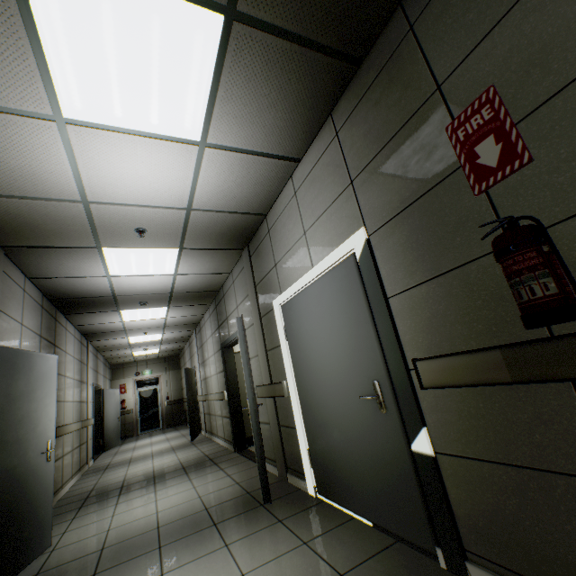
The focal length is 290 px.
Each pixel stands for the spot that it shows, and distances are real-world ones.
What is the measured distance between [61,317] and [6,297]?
8.54 ft

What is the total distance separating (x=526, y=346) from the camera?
1.26 m

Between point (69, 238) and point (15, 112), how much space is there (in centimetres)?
174

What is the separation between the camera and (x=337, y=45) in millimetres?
1959

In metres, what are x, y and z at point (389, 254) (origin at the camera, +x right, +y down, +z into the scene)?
(0.70, -0.23, 1.99)

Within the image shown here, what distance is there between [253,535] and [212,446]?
15.9ft

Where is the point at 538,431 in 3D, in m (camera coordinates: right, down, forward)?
(1.11, 0.63, 1.27)

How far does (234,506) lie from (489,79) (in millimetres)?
4172

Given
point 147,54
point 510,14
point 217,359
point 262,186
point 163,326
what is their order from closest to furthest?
point 510,14 < point 147,54 < point 262,186 < point 217,359 < point 163,326

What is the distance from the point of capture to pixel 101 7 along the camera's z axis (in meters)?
1.54

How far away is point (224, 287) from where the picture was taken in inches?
236

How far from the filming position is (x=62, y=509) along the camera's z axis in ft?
14.3

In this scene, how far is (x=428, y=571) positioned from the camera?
170cm

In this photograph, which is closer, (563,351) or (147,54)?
(563,351)

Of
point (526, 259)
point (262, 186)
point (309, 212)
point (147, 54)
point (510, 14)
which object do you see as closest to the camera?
point (526, 259)

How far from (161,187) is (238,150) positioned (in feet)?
2.96

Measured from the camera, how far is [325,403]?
109 inches

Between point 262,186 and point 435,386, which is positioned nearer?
point 435,386

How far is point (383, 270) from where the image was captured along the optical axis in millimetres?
2039

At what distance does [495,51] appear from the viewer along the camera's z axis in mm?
1352

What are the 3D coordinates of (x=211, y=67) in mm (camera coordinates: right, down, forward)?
(-511, -1483, 1934)

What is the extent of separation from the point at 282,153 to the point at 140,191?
4.85 ft

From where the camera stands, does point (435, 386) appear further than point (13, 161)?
No
